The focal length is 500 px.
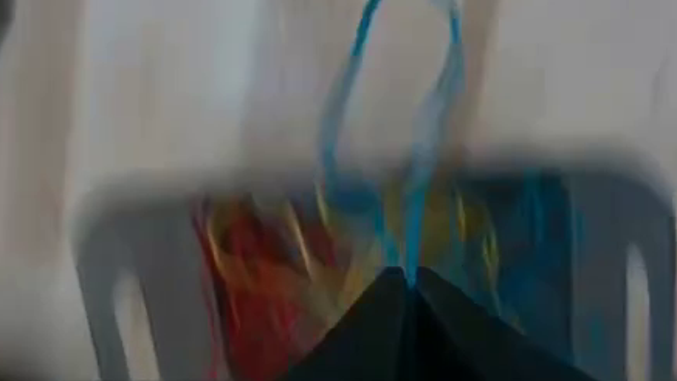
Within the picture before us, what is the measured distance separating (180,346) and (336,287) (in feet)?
0.311

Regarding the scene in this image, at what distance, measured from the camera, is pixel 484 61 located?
0.220 m

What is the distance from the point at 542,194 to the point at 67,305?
25.7 cm

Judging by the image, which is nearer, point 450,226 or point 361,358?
point 361,358

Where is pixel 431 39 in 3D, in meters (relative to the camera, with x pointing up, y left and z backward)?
(0.067, -0.042, -0.223)

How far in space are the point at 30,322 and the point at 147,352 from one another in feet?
0.235

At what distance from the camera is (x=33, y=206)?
275 mm

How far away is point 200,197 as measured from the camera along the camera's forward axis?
25.6cm

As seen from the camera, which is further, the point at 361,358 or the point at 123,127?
the point at 123,127

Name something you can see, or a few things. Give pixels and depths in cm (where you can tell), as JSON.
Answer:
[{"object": "blue band", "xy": [394, 90]}, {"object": "bin", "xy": [623, 254], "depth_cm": 22.2}]

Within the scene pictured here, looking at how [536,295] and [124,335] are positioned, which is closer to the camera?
[536,295]

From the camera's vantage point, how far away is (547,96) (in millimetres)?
217

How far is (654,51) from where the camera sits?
0.676ft

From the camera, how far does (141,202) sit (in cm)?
26.3

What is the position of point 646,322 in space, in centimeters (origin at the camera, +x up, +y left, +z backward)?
(-6.2, -14.5, -22.5)

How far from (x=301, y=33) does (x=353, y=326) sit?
0.184 m

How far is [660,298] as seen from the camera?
0.222 metres

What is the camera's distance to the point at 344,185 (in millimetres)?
241
